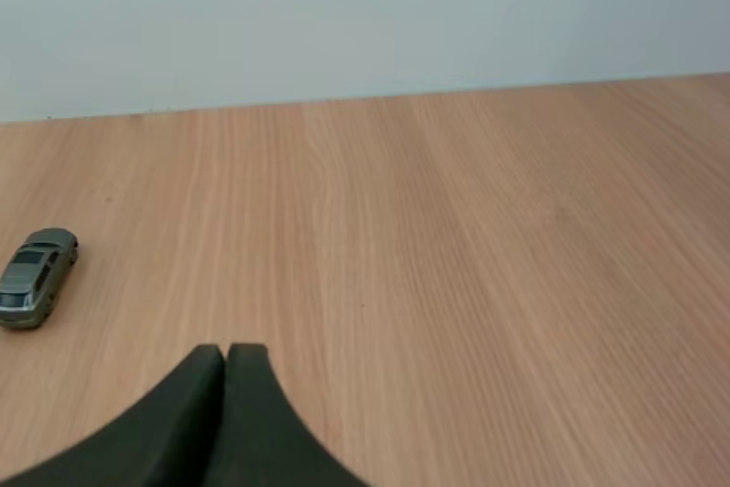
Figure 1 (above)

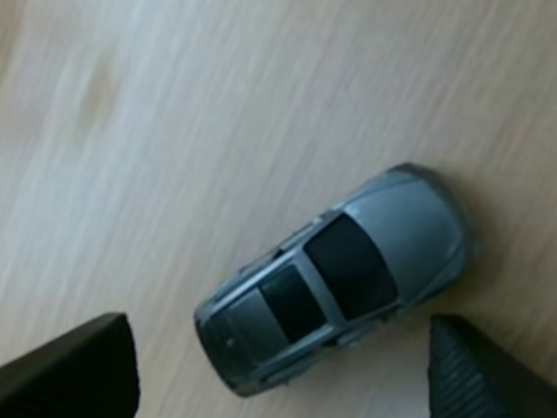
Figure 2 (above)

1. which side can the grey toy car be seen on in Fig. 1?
left
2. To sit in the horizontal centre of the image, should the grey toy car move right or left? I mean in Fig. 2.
left
